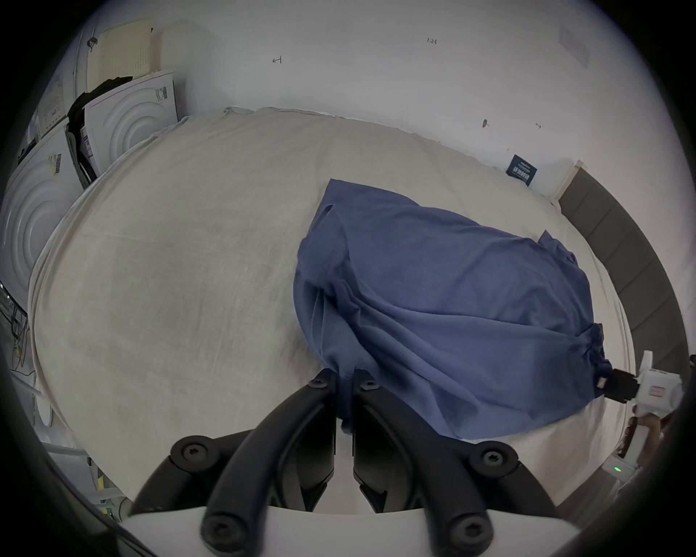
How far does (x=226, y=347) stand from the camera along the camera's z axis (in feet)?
0.475

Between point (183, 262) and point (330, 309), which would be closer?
point (330, 309)

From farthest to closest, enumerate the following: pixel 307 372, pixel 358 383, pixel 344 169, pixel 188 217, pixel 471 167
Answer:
pixel 471 167 → pixel 344 169 → pixel 188 217 → pixel 307 372 → pixel 358 383

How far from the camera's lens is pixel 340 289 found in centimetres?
17.3

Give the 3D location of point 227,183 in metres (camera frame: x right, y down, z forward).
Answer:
(-0.190, -0.152, 0.268)

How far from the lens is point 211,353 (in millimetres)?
139

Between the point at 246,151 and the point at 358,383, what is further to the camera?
the point at 246,151

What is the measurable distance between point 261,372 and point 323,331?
2.39 inches

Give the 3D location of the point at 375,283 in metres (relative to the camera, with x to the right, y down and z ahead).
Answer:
(0.026, 0.004, 0.197)

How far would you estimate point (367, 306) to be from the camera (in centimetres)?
17.6

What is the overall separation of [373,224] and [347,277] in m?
0.089

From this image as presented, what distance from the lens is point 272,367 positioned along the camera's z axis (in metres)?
0.144

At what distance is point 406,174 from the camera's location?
36.8cm

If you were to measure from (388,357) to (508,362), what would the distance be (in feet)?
0.468

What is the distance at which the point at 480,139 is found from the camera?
0.687 metres

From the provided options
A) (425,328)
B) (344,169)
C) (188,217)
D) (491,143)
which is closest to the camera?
(425,328)

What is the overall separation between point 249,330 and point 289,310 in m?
0.039

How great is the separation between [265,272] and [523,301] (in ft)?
1.059

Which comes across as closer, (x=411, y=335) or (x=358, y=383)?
(x=358, y=383)

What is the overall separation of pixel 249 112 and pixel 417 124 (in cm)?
72.6

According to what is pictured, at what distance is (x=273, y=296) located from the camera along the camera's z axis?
17.8 centimetres

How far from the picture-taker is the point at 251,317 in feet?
0.538

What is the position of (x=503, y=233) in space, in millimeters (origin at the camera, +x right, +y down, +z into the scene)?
(272, -81, 292)
